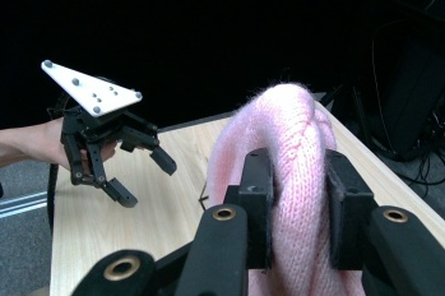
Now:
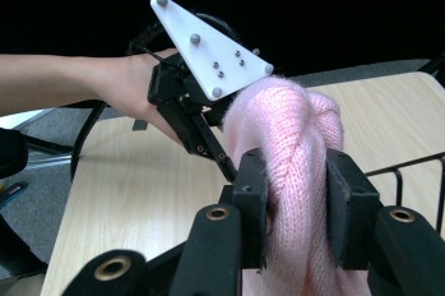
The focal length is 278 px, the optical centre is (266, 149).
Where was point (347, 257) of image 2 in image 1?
on the gripper
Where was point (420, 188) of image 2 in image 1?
hidden
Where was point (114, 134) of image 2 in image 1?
hidden
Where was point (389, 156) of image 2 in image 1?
hidden
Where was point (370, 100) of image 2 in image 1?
hidden
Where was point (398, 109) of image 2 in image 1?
hidden
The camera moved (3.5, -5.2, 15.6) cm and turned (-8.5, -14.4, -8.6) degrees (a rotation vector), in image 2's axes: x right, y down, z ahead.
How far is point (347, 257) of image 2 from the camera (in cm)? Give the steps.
In image 1: it moves with the camera, so can't triangulate
Depth by eye ≈ 7.8 cm
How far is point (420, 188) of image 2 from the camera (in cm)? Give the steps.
In image 1: hidden, so can't triangulate
Depth by eye ≈ 36.1 cm
